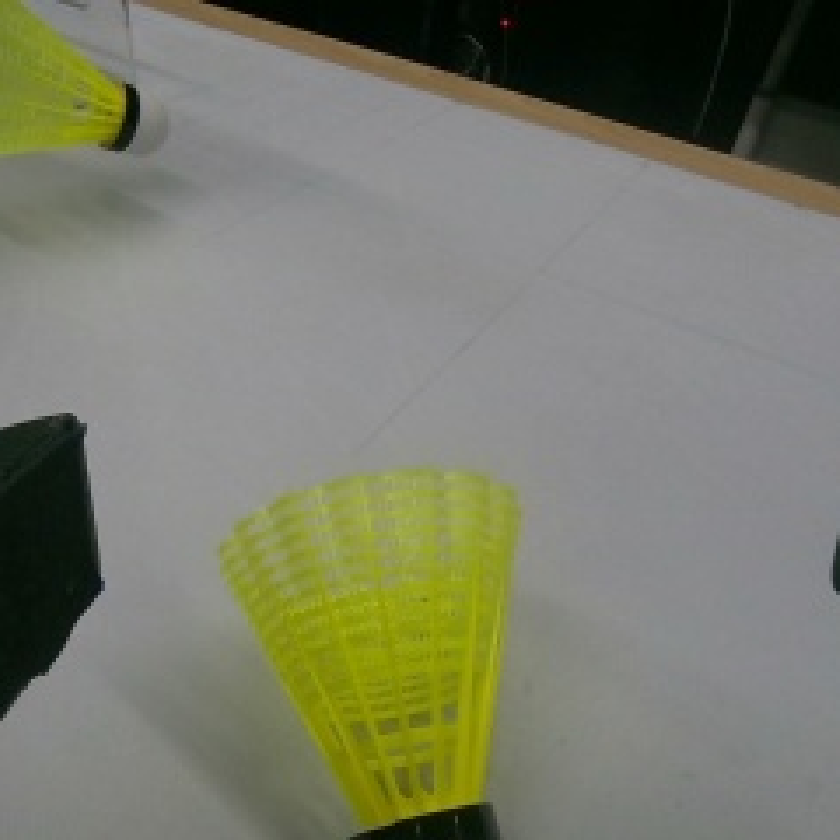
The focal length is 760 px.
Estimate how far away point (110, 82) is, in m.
0.30
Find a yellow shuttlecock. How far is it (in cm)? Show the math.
Position in the image: (369, 561)
Endpoints: (264, 643), (497, 661)
Size in the image = √((497 − 264)² + (661 − 643)²) = 234 px
Physical size ≈ 4.3 cm
Depth = focal length × physical size ÷ size in the image = 760 × 4.3 ÷ 234 = 14.0 cm
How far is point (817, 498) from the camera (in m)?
0.23
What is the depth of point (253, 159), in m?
0.37
